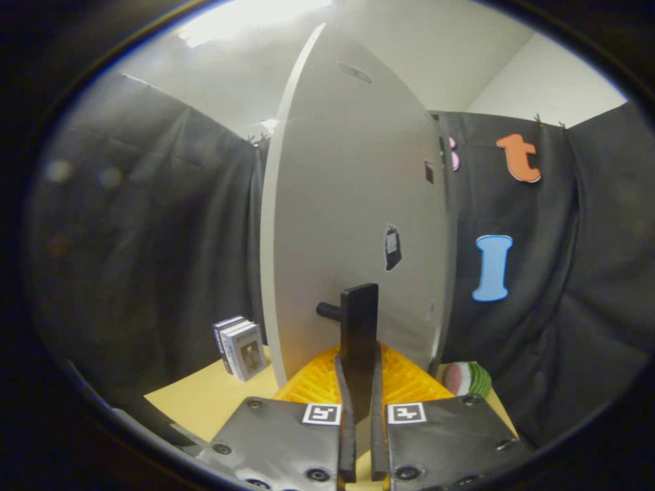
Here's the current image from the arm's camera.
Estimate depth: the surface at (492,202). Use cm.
66.2 centimetres.
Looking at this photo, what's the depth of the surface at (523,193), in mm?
592 millimetres.
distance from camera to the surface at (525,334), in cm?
57.8 centimetres.
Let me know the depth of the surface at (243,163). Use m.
1.034 metres.
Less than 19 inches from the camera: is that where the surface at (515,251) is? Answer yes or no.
No.
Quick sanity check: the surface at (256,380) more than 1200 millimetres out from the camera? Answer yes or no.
No.
